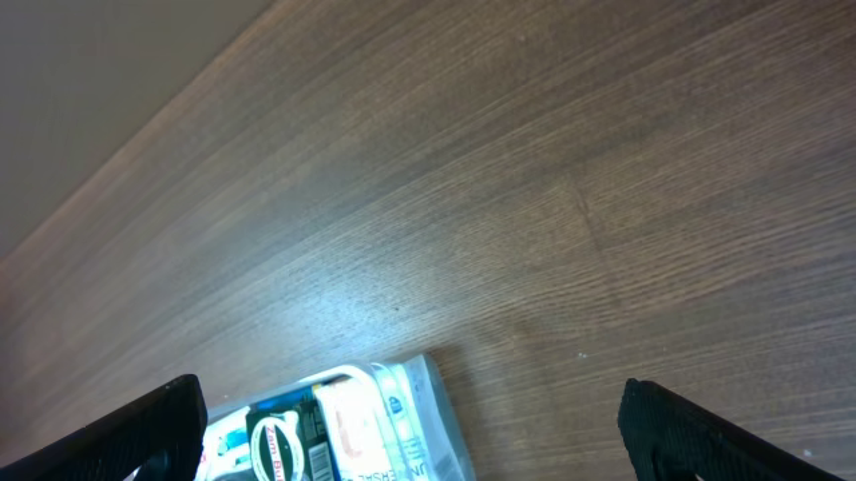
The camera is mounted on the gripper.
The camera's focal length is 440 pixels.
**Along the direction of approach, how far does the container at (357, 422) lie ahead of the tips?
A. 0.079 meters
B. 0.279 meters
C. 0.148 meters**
C

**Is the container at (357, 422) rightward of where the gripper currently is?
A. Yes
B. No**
B

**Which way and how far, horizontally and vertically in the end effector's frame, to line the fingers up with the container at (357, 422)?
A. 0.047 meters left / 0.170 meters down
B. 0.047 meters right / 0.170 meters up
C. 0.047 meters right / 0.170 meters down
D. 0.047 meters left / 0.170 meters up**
A

